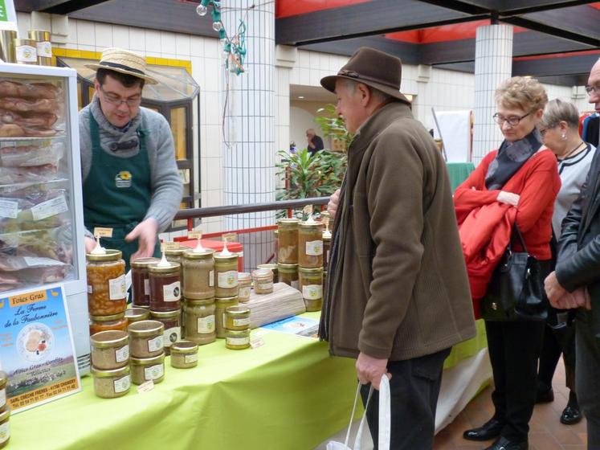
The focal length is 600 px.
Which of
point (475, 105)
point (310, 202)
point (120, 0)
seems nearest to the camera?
point (310, 202)

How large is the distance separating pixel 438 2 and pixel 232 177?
287 centimetres

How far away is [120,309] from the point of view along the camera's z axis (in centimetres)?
196

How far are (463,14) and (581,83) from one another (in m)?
11.0

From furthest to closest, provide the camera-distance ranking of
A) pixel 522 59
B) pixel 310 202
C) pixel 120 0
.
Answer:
pixel 522 59
pixel 120 0
pixel 310 202

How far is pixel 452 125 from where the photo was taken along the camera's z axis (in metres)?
8.52

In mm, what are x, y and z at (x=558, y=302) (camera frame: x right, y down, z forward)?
(949, 284, 2189)

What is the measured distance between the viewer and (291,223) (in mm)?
2750

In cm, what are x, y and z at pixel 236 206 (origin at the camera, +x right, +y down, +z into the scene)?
(-38, -11, 359)

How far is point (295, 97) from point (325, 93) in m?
1.68

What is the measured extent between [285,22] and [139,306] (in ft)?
22.9

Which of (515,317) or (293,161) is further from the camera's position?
(293,161)

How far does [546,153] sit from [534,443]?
1658 mm

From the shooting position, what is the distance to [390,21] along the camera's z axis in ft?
24.4

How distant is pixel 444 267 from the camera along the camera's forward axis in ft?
6.14

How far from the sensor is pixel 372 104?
76.0 inches

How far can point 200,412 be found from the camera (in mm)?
1866

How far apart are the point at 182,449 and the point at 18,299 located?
66 centimetres

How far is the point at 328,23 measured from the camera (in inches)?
311

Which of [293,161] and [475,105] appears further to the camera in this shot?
[475,105]

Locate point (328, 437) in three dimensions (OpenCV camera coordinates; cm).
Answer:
(12, 86, 243)

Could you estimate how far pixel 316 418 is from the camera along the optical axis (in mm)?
2334

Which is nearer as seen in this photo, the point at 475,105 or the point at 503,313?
the point at 503,313
